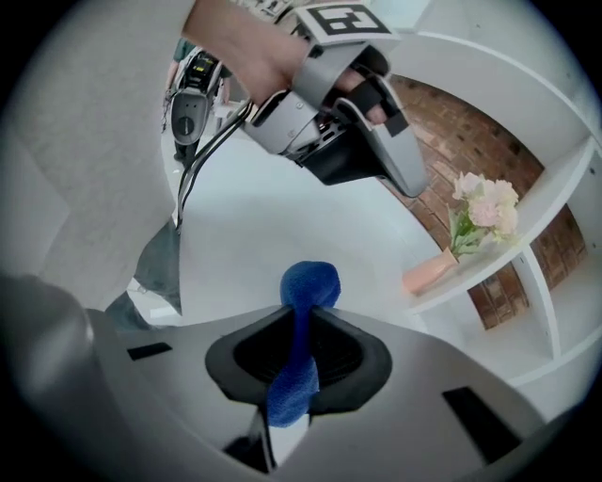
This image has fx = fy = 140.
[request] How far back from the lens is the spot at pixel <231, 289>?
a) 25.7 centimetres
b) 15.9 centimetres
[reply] b
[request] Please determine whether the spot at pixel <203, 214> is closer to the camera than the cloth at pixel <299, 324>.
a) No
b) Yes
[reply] a
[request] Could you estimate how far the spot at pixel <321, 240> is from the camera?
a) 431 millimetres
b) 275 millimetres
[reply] b
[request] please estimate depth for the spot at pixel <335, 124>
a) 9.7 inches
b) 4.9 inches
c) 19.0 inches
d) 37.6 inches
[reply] b
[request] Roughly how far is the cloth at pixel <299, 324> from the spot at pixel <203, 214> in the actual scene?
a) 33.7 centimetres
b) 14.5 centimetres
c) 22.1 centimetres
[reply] c
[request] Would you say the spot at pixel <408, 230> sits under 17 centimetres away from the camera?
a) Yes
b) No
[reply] b
